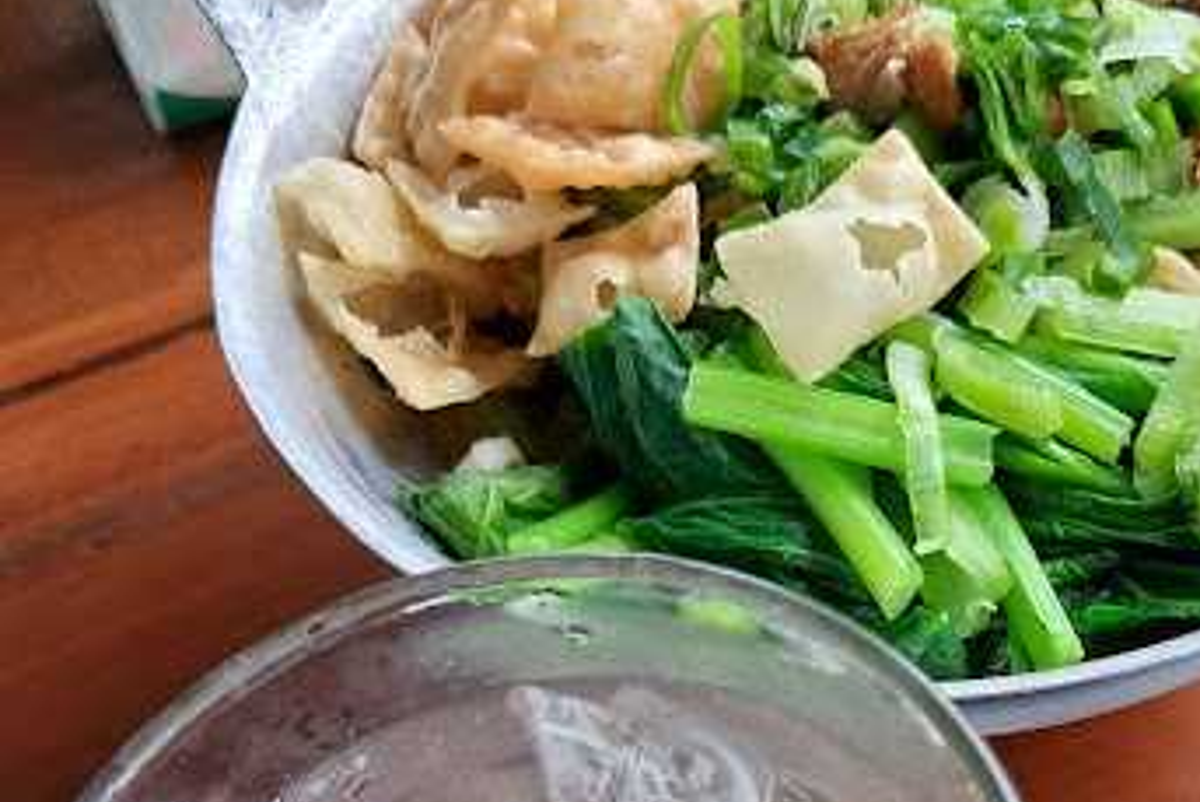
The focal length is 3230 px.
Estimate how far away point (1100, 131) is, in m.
0.508
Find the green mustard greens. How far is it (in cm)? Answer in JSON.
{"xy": [1016, 365], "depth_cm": 47.6}
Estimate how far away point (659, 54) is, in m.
0.508
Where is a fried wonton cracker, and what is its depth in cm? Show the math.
Location: (572, 152)
Edges: (442, 134), (708, 159)
Size in pixels = √((708 − 442)² + (159 − 134)²) = 267 px
Real size ≈ 4.1 cm
Depth = focal length × real size / size in pixels = 3230 × 4.1 / 267 = 49.6 cm
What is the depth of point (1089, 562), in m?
0.475
